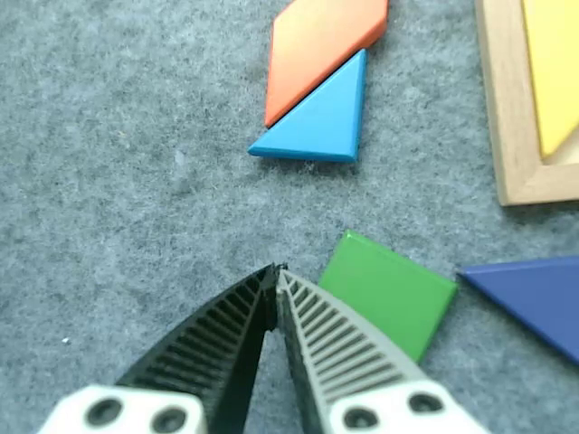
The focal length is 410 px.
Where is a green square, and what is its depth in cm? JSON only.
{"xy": [389, 293], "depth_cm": 11.9}
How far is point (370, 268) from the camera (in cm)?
12.0
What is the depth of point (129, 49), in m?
0.147
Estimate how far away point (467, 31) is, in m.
0.127
